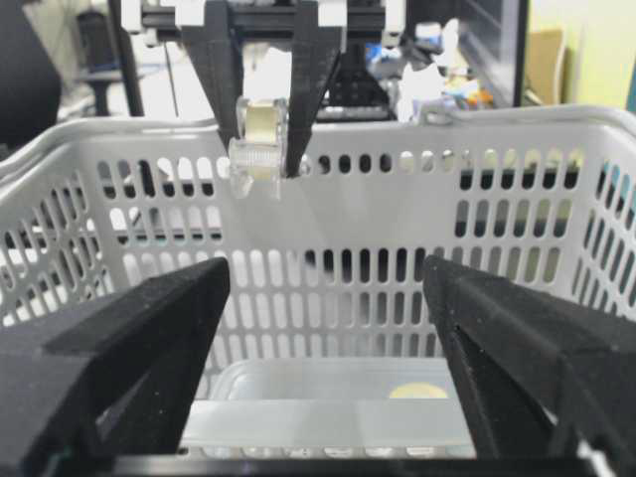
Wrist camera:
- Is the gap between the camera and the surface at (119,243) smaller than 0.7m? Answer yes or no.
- Yes
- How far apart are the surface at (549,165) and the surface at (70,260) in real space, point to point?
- A string stretched from the surface at (549,165) to the surface at (70,260) would measure 0.299m.
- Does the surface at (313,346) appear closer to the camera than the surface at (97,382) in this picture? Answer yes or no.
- No
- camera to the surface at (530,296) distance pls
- By my estimate, the surface at (530,296) is 0.113m from the camera.
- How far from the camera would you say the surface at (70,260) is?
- In this image, the depth of the surface at (70,260) is roughly 0.395m.
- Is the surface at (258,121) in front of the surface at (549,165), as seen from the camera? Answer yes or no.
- Yes
